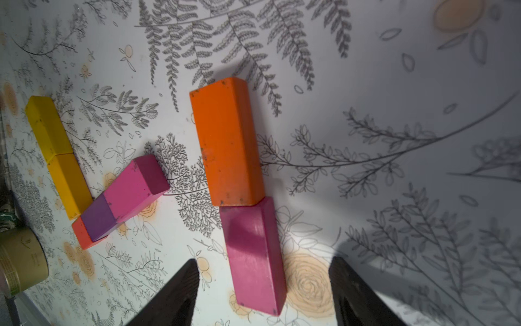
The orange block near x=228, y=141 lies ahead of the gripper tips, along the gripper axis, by 0.9 in.
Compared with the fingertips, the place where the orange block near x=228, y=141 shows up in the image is higher.
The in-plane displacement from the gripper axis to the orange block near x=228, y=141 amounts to 0.7 in to the left and 2.2 in up.
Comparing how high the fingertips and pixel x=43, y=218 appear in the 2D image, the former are lower.
